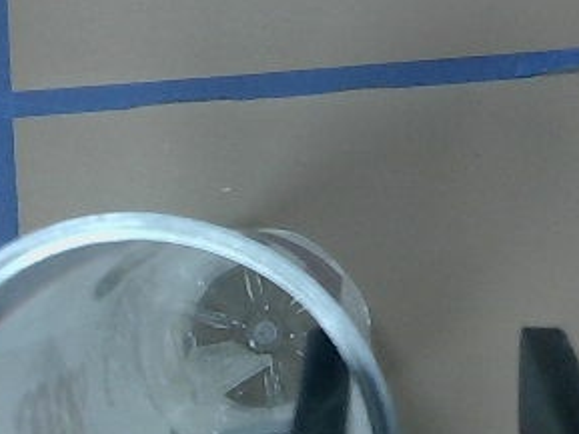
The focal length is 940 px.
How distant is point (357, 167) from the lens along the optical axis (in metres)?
0.35

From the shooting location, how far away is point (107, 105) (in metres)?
0.35

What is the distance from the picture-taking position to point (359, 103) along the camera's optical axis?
0.35m

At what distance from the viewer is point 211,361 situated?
346mm

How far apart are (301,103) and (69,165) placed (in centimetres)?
8.9

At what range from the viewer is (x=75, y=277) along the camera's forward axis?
20.5cm

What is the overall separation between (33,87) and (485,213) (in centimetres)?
17.5

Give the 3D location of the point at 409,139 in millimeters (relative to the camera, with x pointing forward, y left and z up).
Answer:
(346, -45, 29)

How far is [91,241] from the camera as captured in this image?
18.5 centimetres

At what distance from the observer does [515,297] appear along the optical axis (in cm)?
34.2

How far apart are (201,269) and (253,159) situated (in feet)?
0.15

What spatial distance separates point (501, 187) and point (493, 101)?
0.03 metres

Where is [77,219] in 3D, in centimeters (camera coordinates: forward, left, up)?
(35.7, 7.8, 0.0)

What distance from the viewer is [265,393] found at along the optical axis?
0.34 meters

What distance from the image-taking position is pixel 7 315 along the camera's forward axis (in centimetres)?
17.8

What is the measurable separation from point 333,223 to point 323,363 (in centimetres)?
20.5

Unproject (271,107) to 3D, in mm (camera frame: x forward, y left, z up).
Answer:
(351, 7, 41)

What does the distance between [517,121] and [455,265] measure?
59 mm
